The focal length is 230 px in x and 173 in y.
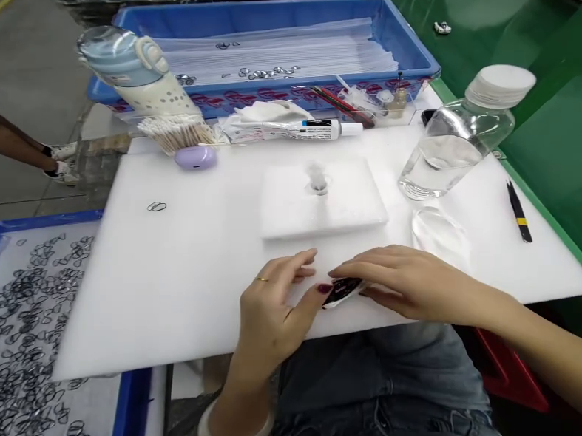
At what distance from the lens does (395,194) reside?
0.312m

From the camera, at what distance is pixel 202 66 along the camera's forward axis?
54.2 cm

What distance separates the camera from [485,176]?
1.003 feet

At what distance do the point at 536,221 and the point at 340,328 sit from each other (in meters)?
0.308

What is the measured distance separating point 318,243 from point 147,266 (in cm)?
20.9

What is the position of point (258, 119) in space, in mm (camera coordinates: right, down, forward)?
(-48, -208, 396)

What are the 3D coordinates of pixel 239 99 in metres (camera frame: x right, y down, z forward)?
(-0.080, -0.257, 0.414)

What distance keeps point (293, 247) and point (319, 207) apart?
3.00 inches

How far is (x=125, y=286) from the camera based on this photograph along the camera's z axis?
0.302 metres

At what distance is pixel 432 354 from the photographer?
30.7 cm

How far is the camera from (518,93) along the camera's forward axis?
0.148 m

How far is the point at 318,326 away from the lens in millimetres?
242

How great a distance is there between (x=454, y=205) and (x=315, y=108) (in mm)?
330

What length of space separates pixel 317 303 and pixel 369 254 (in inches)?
2.96

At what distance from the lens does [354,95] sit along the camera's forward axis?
14.34 inches

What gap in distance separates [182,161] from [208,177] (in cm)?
4.6

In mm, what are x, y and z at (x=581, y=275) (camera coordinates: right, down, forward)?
(342, 91, 221)

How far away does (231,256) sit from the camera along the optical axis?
0.307 metres
